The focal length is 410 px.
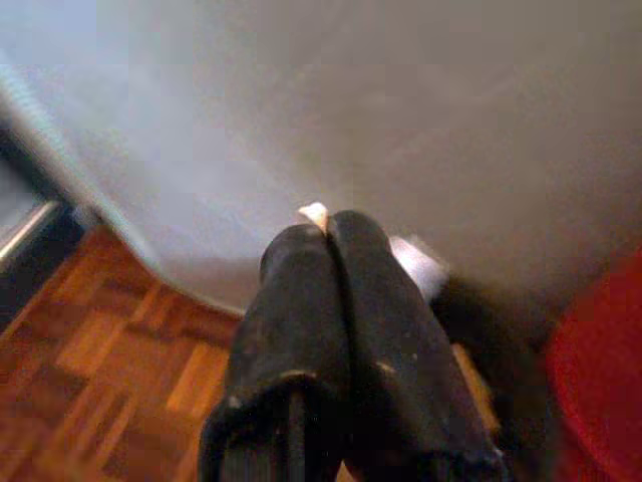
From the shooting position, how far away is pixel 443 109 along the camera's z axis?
253 mm

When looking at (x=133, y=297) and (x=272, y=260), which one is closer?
(x=272, y=260)

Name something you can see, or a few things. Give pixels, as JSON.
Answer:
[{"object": "small white paper scrap", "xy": [316, 213]}]

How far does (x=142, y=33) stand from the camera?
0.290m

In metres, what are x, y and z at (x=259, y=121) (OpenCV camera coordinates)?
(-0.046, -0.093, 0.320)

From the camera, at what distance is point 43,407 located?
31.45 inches

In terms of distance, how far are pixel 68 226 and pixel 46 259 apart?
91 millimetres

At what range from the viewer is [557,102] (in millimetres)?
223

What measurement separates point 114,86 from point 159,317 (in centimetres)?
58.7

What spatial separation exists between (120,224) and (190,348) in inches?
11.59

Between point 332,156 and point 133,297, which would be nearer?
point 332,156

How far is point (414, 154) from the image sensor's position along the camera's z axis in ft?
0.951

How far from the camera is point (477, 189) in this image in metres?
0.295

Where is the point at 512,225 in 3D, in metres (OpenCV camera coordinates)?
(0.152, -0.010, 0.313)

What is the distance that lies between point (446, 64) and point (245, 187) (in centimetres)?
23.1

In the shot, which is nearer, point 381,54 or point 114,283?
point 381,54

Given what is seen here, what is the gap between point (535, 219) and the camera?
0.982 ft

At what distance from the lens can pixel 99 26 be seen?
0.300 metres
